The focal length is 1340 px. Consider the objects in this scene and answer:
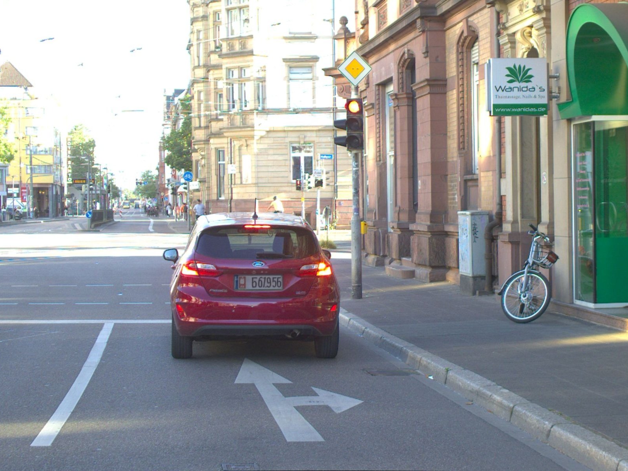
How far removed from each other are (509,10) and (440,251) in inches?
215

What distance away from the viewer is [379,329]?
15.9 m

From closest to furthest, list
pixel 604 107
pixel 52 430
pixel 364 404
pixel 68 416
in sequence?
pixel 52 430 < pixel 68 416 < pixel 364 404 < pixel 604 107

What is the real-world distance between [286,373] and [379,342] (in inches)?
124

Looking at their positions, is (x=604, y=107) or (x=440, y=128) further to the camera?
(x=440, y=128)

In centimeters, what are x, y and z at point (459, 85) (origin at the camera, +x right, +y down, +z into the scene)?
(253, -260, 2345)

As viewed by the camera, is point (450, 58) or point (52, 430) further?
point (450, 58)

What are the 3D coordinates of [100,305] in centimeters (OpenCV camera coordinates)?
(-321, 104, 2023)

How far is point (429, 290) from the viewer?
22023 mm

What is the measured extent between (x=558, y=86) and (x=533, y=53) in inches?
82.4

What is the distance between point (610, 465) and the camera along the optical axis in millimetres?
7765

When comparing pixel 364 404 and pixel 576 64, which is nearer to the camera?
pixel 364 404

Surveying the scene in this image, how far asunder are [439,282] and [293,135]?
48.7 metres

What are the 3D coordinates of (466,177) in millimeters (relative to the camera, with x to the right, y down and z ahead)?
(2592, -988, 22920)

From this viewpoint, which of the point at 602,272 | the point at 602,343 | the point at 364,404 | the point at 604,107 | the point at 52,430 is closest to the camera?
the point at 52,430

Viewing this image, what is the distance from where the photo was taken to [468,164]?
74.6ft

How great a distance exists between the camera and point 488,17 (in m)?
21.3

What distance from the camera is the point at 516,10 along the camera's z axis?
19.2 meters

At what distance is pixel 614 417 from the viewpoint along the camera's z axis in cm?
918

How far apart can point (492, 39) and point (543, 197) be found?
10.6 feet

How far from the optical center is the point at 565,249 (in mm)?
17212

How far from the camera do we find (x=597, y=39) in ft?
49.6

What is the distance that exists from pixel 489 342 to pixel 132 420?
18.4ft
